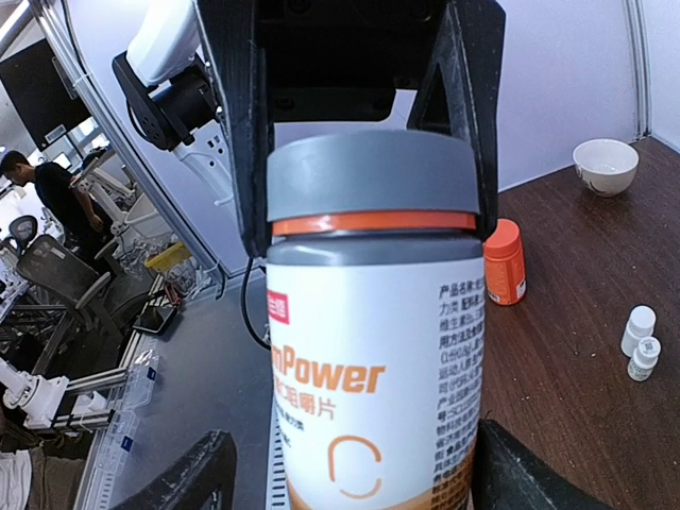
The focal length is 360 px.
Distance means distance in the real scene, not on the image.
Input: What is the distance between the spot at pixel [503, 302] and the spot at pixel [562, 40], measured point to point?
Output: 50.5 centimeters.
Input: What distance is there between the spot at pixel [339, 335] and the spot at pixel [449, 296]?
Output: 2.1 centimeters.
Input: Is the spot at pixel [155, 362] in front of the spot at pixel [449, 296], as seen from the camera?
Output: No.
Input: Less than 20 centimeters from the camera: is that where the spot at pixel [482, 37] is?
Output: Yes.
